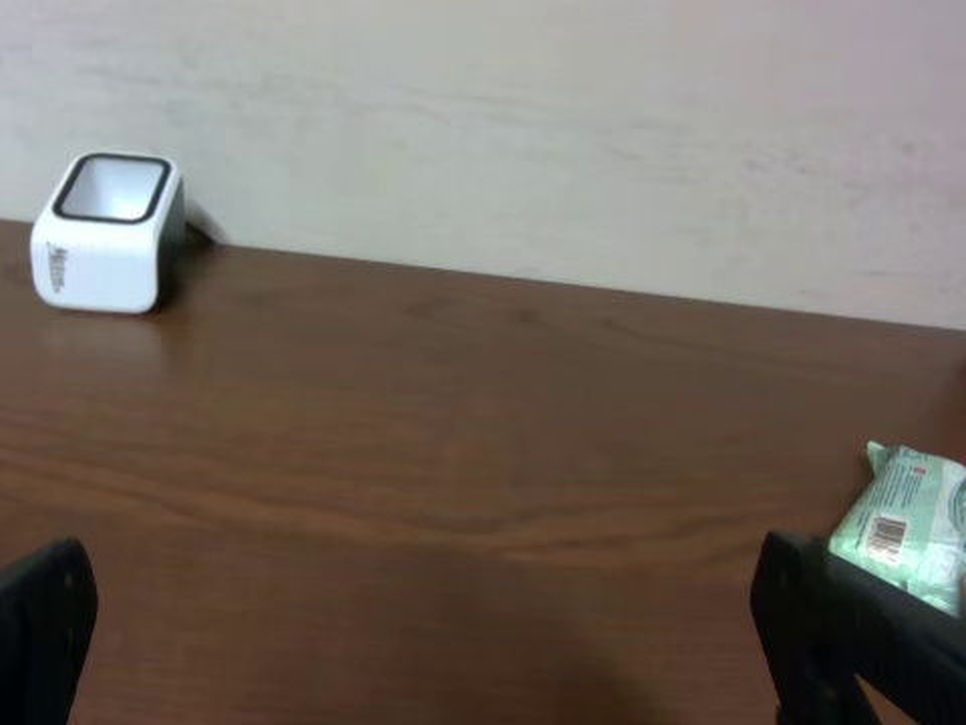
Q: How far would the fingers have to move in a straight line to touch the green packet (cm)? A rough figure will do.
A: 36 centimeters
